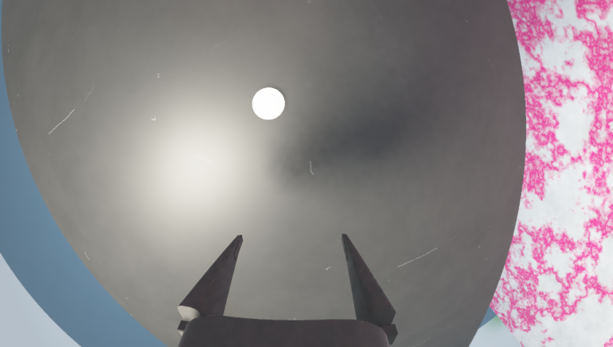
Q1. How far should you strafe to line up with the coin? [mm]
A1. Left by 19 mm

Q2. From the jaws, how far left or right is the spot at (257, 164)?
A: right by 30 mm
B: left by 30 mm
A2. B

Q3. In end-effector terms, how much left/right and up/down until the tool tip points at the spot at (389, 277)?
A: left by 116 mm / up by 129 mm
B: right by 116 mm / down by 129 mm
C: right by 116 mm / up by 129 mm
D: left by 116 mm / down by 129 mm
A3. B

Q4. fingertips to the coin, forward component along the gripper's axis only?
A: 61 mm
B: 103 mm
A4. A

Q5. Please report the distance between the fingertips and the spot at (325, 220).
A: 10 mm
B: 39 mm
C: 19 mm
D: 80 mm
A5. D

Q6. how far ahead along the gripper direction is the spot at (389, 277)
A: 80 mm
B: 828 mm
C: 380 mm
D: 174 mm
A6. A

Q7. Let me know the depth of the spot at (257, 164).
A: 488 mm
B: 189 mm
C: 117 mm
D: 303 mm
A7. B

